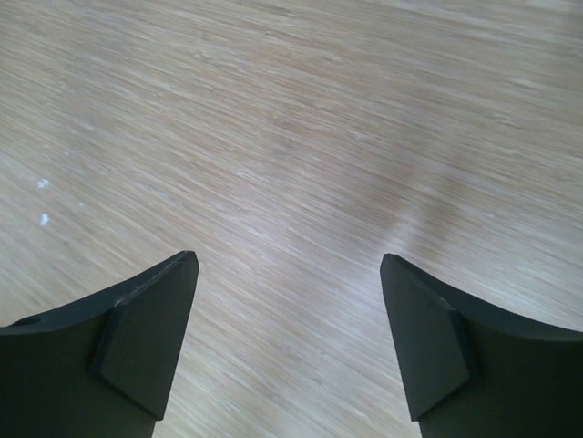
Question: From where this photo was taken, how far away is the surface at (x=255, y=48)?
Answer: 28.5 cm or so.

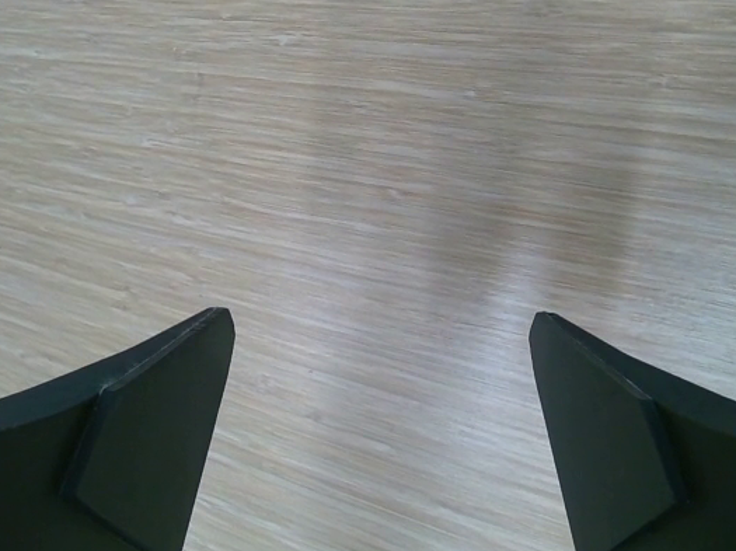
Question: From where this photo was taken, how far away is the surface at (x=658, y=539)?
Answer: 8.0 cm or so.

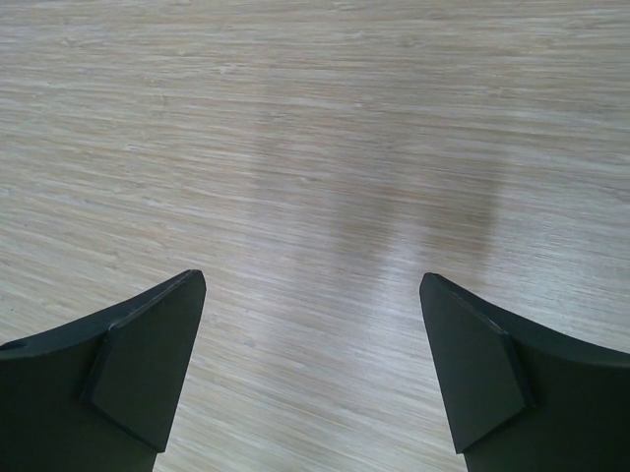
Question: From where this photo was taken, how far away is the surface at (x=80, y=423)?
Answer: 7.4 cm or so.

